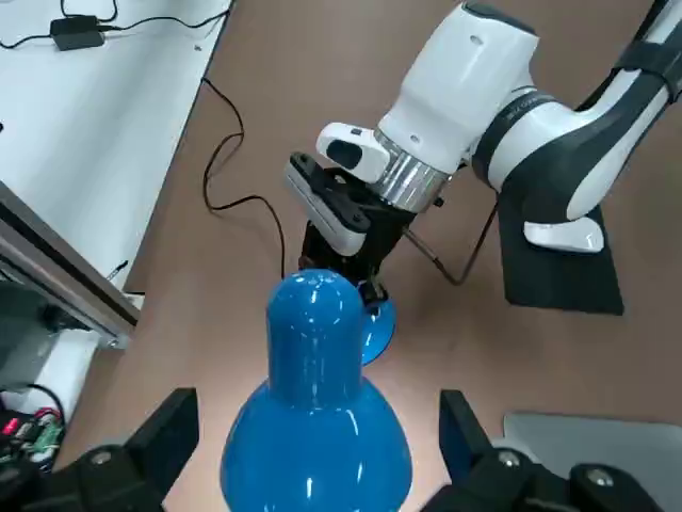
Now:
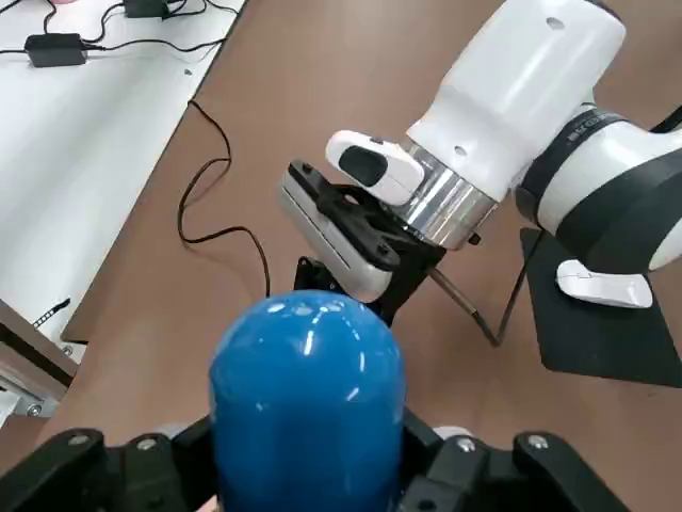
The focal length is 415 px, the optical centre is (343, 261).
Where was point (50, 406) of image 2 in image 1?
[123, 341]
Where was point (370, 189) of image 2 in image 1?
[351, 171]
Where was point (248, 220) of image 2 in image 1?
[262, 189]
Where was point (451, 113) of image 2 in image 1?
[408, 111]
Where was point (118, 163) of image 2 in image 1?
[147, 141]
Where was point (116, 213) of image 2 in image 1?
[151, 186]
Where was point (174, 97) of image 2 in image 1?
[187, 73]
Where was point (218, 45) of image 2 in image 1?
[223, 18]
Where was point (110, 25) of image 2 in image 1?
[121, 4]
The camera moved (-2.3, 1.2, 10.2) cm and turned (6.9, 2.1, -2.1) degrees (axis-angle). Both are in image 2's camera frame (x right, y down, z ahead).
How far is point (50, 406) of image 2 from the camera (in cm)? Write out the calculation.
In image 1: (123, 341)
Lens distortion: small
Corrected for the turn = (123, 341) rotated by (-6.9, -2.1, 2.1) degrees = (92, 388)
Disparity in x = 92 - 50 = 42 px
Pixels from centre = 92 - 343 = -251 px
Depth = (focal length * move right - pixels from centre * move ahead) / disparity = (415 * (-2.3) - (-251) * 10.2) / 42 = (-954.5 - (-2560.2)) / 42 = 1605.7 / 42 = 38.2 cm
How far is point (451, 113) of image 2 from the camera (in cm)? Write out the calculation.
In image 1: (408, 111)
Lens distortion: small
Corrected for the turn = (408, 111) rotated by (-6.9, -2.1, 2.1) degrees = (395, 168)
Disparity in x = 395 - 451 = -56 px
Pixels from centre = 395 - 343 = 52 px
Depth = (focal length * move right - pixels from centre * move ahead) / disparity = (415 * (-2.3) - 52 * 10.2) / (-56) = (-954.5 - 530.4) / (-56) = -1484.9 / (-56) = 26.5 cm
